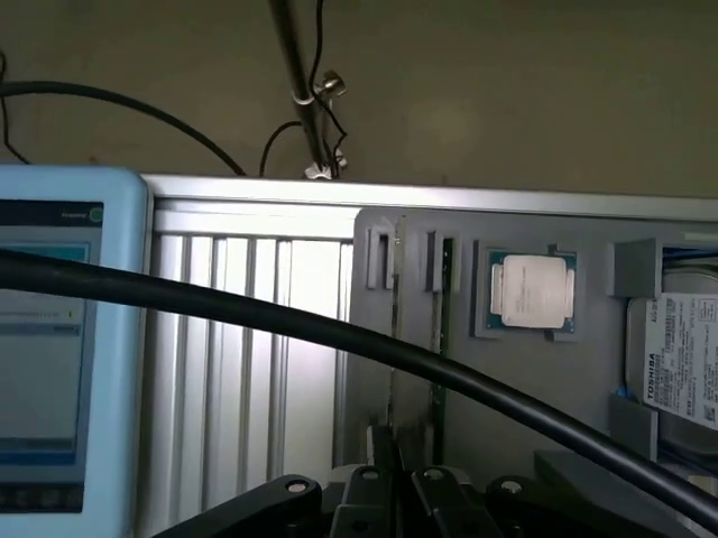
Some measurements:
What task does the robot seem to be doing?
It seems to be handling computer parts kept in a grey holder plate.
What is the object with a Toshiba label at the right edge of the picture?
A hard drive
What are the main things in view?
Gripper, black cable, screen device, grey plate, computer parts
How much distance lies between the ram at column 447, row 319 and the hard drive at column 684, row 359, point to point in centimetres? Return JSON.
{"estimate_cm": 12.0}
